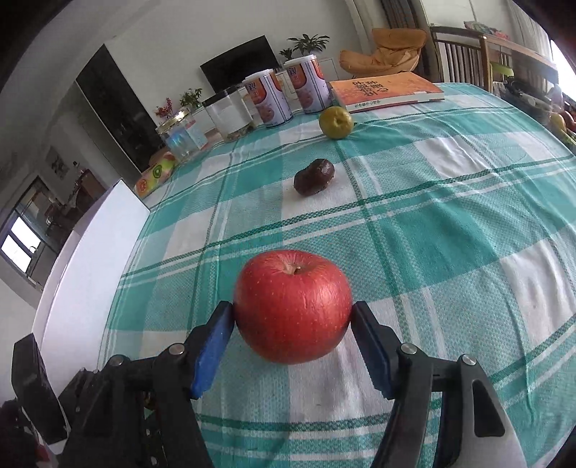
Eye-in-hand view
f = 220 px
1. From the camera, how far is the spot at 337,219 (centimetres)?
19.5cm
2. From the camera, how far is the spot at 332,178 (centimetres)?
23.0cm
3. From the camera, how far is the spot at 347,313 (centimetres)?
10.0cm
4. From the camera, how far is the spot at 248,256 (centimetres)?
20.7cm
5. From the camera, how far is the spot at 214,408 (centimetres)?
12.6cm
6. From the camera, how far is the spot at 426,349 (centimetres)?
10.7cm
